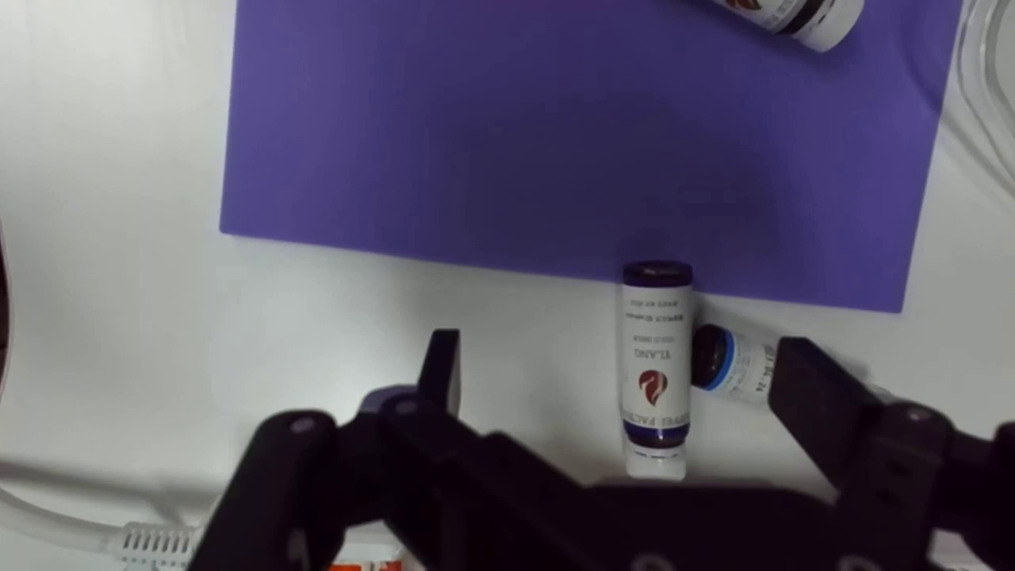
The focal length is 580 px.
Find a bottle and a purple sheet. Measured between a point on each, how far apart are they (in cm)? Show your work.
Bottle: pixel (656, 308), depth ~ 19.6 cm
Purple sheet: pixel (561, 137), depth ~ 20.9 cm
Difference across the image ~ 6.8 cm
Depth difference = 20.9 - 19.6 = 1.3 cm
Distance = sqrt(difference across the image**2 + depth difference**2) = sqrt(6.8**2 + 1.3**2) = 6.9 cm
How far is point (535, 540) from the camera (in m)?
0.078
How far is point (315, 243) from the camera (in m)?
0.203
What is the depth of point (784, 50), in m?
0.215
